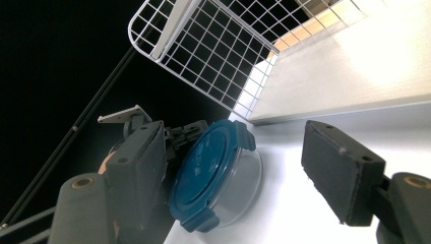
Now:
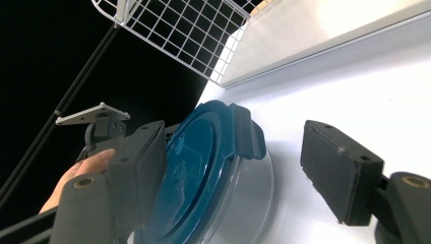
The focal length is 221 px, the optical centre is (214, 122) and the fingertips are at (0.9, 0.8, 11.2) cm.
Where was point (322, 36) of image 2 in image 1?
[373, 93]
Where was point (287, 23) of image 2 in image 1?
[326, 69]
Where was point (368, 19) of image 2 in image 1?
out of view
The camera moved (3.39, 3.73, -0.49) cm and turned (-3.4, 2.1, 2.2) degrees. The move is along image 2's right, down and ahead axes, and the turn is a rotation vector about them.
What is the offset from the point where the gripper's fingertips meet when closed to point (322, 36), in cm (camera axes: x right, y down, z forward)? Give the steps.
In image 1: (373, 93)
Lens distortion: small
Corrected for the turn = (373, 93) rotated by (3.4, -2.1, -2.2) degrees = (361, 75)
Shift in x = 361 − 322 = 39 px
Pixels from centre = 361 − 214 = 147 px
Depth = (focal length × move right − pixels from centre × move ahead) / shift = (221 × 3.39 − 147 × (-0.49)) / 39 = (749.19 − (-72.03)) / 39 = 821.22 / 39 = 21.1 cm
Right of the camera = (x − centre x) × depth / focal length = (322 − 214) × 21.1 / 221 = 10.3 cm
Down from the camera = (y − centre y) × depth / focal length = (36 − 122) × 21.1 / 221 = -8.2 cm
Offset = (right, down, depth) − fingertips = (10.3, -8.2, 21.1) − (0.9, 0.8, 11.2) = (9.4, -9.0, 9.9) cm
Is that point where the fingertips would close? no
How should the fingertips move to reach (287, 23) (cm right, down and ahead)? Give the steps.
In image 1: (326, 69)
Lens distortion: small
Corrected for the turn = (326, 69) rotated by (3.4, -2.1, -2.2) degrees = (315, 52)
Shift in y = 52 − 23 = 29 px
Pixels from centre = 52 − 122 = -70 px
Depth = (focal length × move down − pixels from centre × move ahead) / shift = (221 × 3.73 − (-70) × (-0.49)) / 29 = (824.33 − 34.3) / 29 = 790.03 / 29 = 27.2 cm
Right of the camera = (x − centre x) × depth / focal length = (287 − 214) × 27.2 / 221 = 9.0 cm
Down from the camera = (y − centre y) × depth / focal length = (23 − 122) × 27.2 / 221 = -12.2 cm
Offset = (right, down, depth) − fingertips = (9.0, -12.2, 27.2) − (0.9, 0.8, 11.2) = (8.1, -13.0, 16.0) cm
Is that point where the fingertips would close? no
